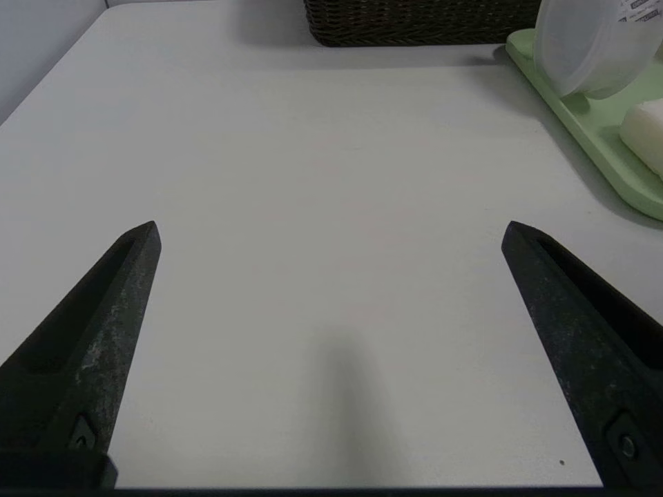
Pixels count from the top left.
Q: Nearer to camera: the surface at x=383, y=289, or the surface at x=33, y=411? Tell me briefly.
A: It looks like the surface at x=33, y=411 is nearer.
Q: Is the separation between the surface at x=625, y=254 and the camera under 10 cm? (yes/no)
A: no
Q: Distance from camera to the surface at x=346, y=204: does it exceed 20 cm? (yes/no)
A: yes
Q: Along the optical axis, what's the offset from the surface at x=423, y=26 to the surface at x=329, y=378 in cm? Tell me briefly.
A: Just about -22.6 cm.
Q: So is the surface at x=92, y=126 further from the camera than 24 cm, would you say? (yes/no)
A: yes
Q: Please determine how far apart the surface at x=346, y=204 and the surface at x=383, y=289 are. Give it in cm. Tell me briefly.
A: Straight line: 6.7 cm.
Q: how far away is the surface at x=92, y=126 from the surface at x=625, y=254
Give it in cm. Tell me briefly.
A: Best guess: 36.9 cm.
